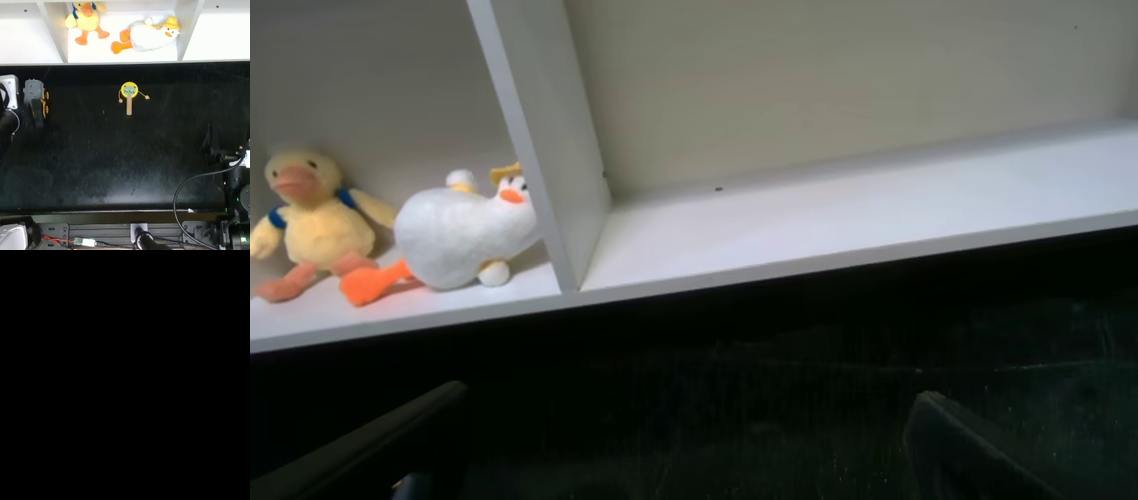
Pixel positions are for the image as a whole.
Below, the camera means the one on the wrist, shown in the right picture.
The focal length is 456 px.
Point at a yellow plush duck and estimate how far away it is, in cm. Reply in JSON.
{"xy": [306, 208], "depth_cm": 39.0}
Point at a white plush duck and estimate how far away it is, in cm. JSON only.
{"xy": [459, 236], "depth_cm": 32.4}
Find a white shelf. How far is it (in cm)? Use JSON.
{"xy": [833, 223], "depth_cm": 34.9}
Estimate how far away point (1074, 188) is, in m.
0.341
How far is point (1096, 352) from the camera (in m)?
0.305
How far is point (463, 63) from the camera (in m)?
0.402
